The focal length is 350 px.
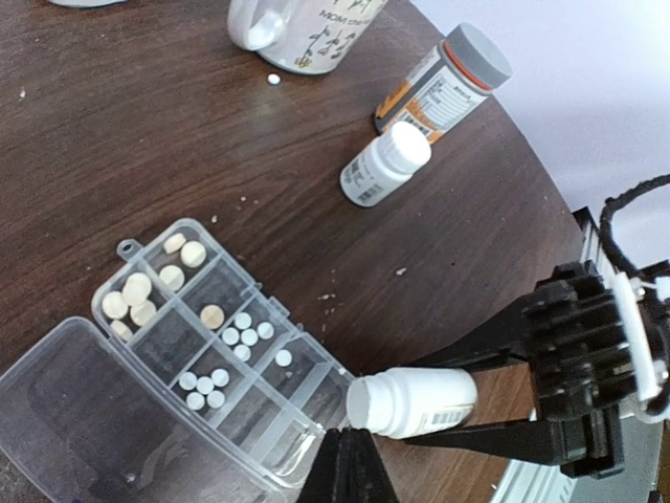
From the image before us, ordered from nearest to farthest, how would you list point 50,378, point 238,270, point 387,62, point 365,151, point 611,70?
1. point 50,378
2. point 238,270
3. point 365,151
4. point 387,62
5. point 611,70

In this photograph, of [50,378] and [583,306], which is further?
[50,378]

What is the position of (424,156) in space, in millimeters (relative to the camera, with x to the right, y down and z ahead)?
(47, -62, 196)

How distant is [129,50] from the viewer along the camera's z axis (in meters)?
0.179

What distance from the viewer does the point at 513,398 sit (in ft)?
0.843

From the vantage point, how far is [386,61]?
12.67 inches

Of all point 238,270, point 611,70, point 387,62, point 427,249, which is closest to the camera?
point 238,270

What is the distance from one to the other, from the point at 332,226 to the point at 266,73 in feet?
0.424

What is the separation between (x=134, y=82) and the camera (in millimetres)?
175

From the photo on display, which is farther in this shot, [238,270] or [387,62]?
[387,62]

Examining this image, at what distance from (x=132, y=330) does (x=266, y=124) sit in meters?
0.152

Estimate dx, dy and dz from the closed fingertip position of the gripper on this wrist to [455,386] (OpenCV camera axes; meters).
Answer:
(0.049, 0.003, 0.055)

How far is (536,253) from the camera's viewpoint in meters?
0.350

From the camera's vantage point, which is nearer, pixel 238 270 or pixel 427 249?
pixel 238 270

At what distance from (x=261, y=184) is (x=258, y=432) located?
0.447ft

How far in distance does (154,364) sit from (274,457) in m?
0.073

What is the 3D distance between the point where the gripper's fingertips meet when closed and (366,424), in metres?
0.044

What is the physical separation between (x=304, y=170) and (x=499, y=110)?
36.0 centimetres

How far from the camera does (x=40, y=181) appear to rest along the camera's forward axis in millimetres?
132

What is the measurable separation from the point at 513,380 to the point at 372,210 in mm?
185

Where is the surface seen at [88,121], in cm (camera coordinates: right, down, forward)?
(-14.7, -8.1, 15.4)

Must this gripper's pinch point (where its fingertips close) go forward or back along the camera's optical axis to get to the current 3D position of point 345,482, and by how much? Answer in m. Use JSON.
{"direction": "back", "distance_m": 0.026}

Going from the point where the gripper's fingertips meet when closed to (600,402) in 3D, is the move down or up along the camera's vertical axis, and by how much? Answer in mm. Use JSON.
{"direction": "up", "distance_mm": 19}

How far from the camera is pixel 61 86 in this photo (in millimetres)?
148

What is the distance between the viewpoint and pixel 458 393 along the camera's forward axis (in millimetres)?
146

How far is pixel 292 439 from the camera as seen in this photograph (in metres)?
0.161

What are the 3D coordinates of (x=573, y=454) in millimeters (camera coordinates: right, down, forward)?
(92, 77, 107)
